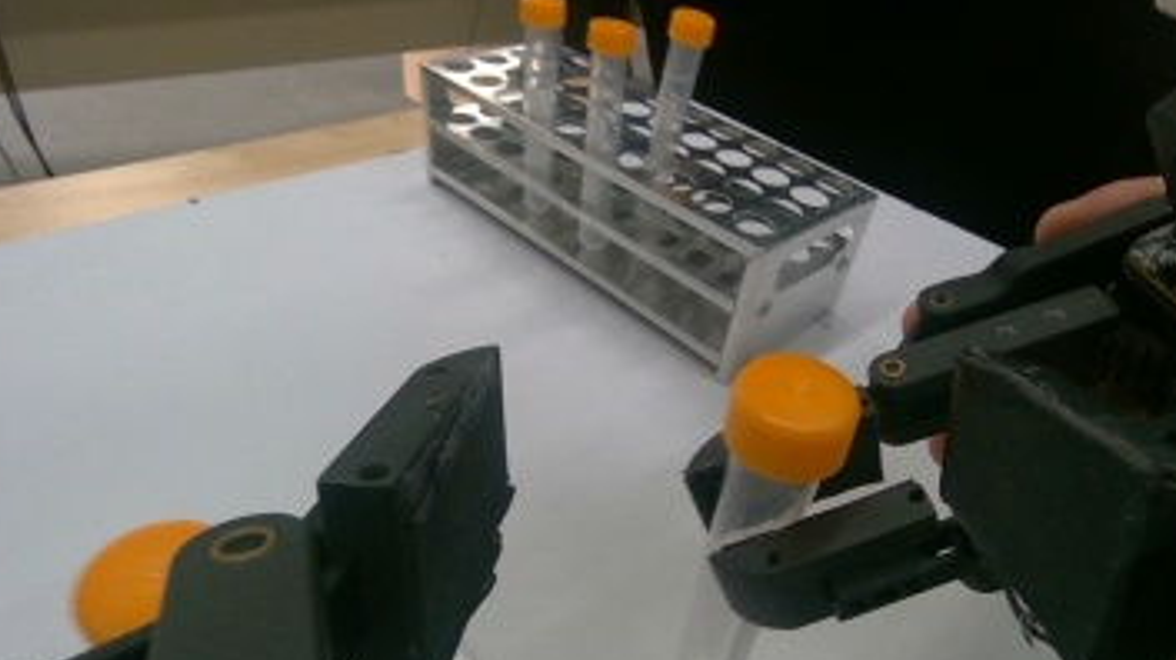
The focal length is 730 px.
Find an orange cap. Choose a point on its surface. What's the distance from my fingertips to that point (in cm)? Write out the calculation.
Where the fingertips would meet: pixel (716, 399), depth ≈ 11.2 cm
Orange cap: pixel (791, 415), depth ≈ 11.9 cm
Forward = object depth − fingertip depth = 11.9 − 11.2 = 0.7 cm
Right of the fingertips ≈ 1.3 cm
Down from the fingertips ≈ 0.3 cm
Total distance = √(forward² + right² + down²) = √(0.7² + 1.3² + 0.3²) = 1.5 cm
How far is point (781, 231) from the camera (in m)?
0.315
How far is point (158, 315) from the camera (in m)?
0.326
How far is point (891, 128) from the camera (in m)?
1.153
